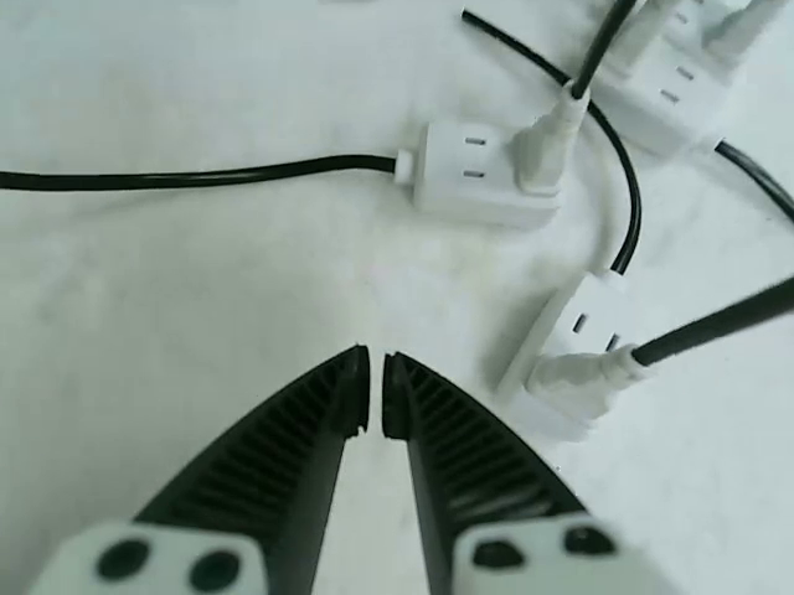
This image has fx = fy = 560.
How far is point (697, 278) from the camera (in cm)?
20.7
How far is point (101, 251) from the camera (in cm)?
18.7
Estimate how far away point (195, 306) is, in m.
0.185
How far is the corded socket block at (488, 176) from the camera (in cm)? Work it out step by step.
Physical size ≈ 3.3 cm
Opposite edges: (483, 223), (495, 128)
Size in the image = sqrt((495 - 483)^2 + (223 - 128)^2) = 96 px
Depth = focal length * physical size / size in the image = 560 * 3.3 / 96 = 19.2 cm
